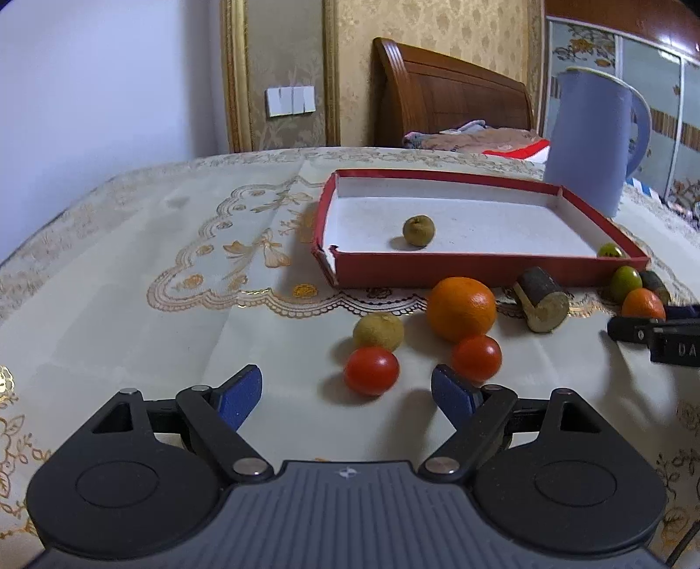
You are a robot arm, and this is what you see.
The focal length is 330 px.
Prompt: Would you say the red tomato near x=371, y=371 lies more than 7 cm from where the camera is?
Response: Yes.

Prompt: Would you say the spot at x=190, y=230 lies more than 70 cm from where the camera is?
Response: No.

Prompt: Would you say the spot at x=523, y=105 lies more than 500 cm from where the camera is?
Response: No.

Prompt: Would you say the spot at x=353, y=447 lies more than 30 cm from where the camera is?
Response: No.

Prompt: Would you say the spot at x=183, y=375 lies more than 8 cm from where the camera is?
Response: Yes.

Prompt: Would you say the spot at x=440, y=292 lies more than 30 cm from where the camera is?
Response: No.

